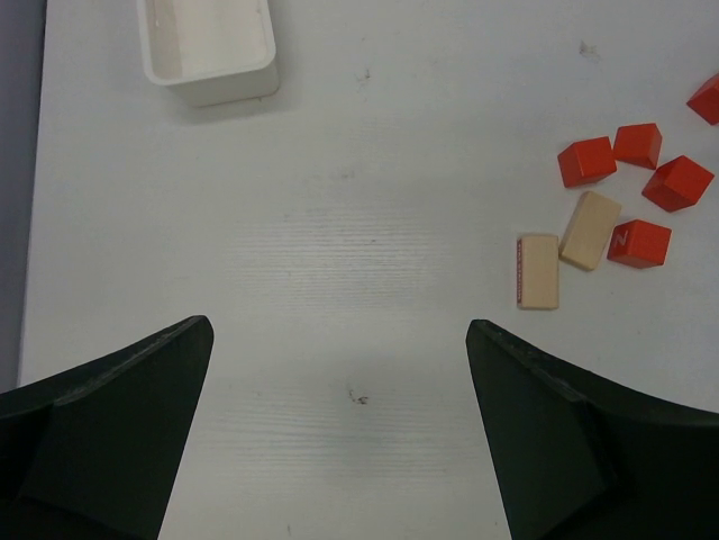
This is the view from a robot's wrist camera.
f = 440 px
Input: What is the Euclidean distance between the spot at [509, 226] and the spot at [329, 150]? Use m. Digits only.
Output: 0.166
Input: How far apart, point to point, are the spot at [179, 243] and the spot at [474, 77]? Use m. Digits only.
Output: 0.294
Input: Estimate depth: the spot at [329, 150]. Use m. Digits only.
Output: 0.378
